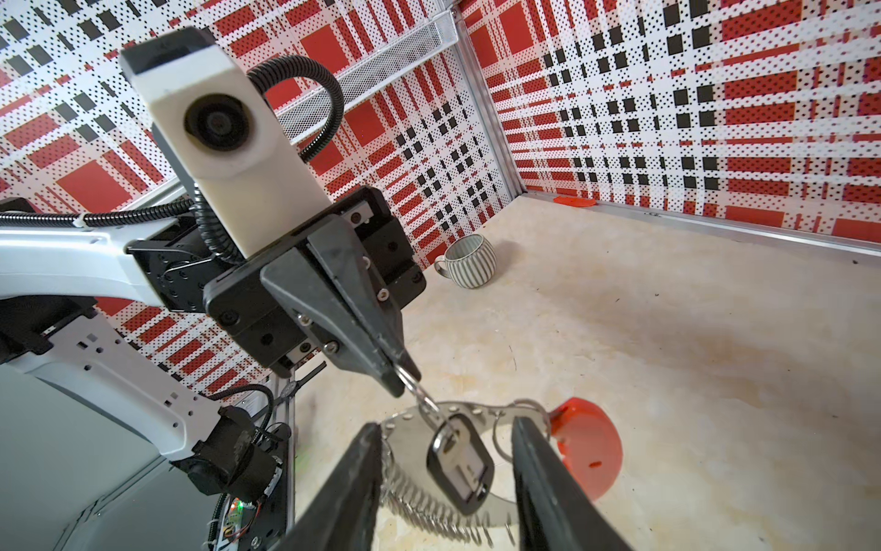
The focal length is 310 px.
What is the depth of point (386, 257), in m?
0.187
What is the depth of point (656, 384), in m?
0.341
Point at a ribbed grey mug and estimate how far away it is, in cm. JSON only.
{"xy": [466, 265], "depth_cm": 58.5}
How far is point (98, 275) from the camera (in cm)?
23.8
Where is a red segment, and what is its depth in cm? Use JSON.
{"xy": [735, 213], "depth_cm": 47.6}
